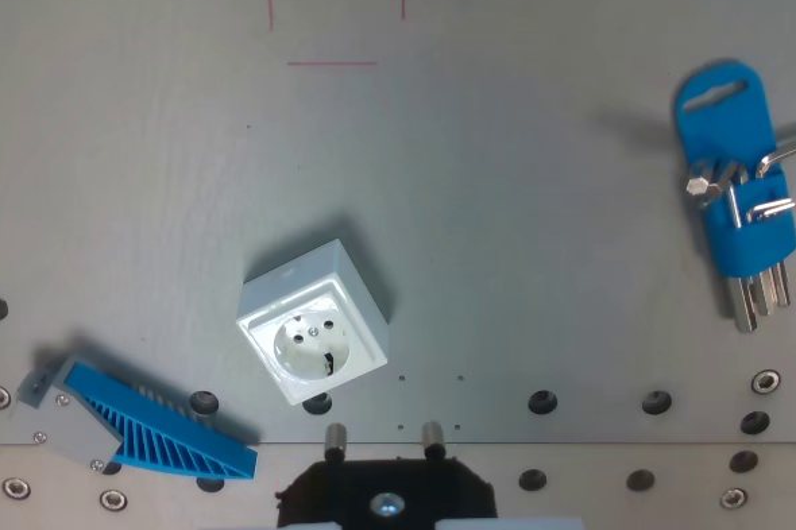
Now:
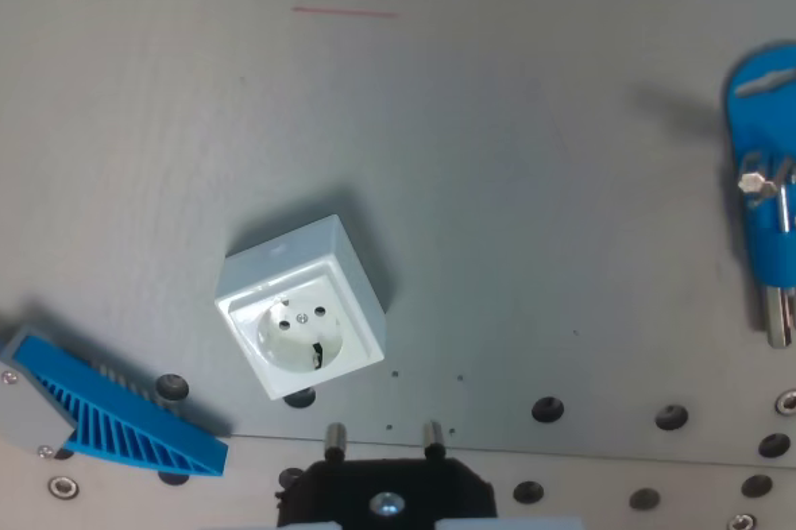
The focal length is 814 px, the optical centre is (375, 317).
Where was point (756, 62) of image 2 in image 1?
[697, 80]
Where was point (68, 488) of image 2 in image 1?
[117, 501]
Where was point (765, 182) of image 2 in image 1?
[710, 185]
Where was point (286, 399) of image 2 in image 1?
[305, 406]
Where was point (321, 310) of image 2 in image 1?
[330, 324]
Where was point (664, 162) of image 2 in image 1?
[625, 173]
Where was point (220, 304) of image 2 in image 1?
[240, 323]
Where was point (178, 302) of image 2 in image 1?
[205, 326]
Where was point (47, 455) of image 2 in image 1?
[99, 468]
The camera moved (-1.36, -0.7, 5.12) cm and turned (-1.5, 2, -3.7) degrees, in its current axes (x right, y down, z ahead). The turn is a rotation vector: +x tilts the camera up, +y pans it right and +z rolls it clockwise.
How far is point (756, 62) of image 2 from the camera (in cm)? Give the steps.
Same point in image 1: (697, 80)
Lens distortion: small
With the camera's turn undone = (697, 80) rotated by (1.5, -2, 3.7) degrees = (682, 80)
Disparity in x = 682 - 756 = -74 px
Pixels from centre = 682 - 375 = 307 px
Depth = (focal length * move right - pixels from centre * move ahead) / disparity = (814 * (-1.36) - 307 * 5.12) / (-74) = (-1107.04 - 1571.84) / (-74) = -2678.88 / (-74) = 36.2 cm
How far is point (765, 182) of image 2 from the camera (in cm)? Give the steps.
Same point in image 1: (710, 185)
Lens distortion: small
With the camera's turn undone = (710, 185) rotated by (1.5, -2, 3.7) degrees = (687, 186)
Disparity in x = 687 - 765 = -78 px
Pixels from centre = 687 - 375 = 312 px
Depth = (focal length * move right - pixels from centre * move ahead) / disparity = (814 * (-1.36) - 312 * 5.12) / (-78) = (-1107.04 - 1597.44) / (-78) = -2704.48 / (-78) = 34.7 cm
